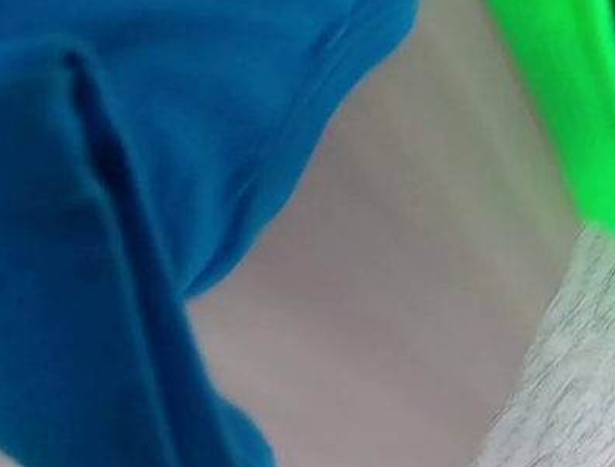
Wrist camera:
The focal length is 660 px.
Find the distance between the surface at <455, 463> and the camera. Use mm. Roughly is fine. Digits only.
487
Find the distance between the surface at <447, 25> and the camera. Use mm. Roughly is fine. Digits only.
354
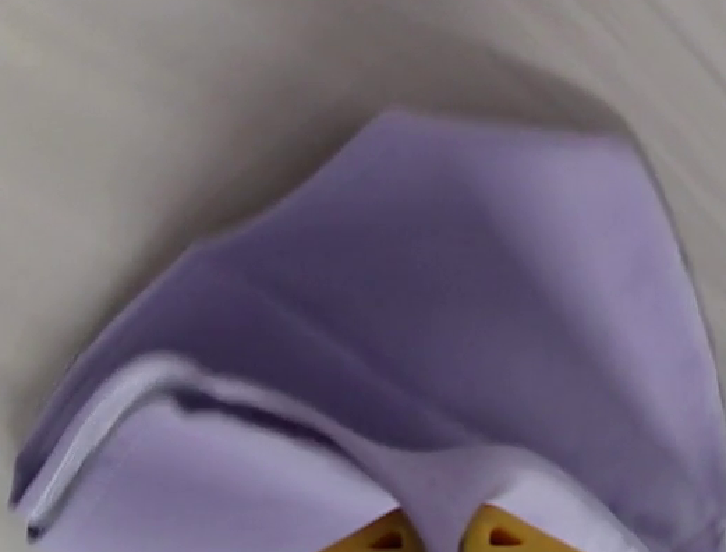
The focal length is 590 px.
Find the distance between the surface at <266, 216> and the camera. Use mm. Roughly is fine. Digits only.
156
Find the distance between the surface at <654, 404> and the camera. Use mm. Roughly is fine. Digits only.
232
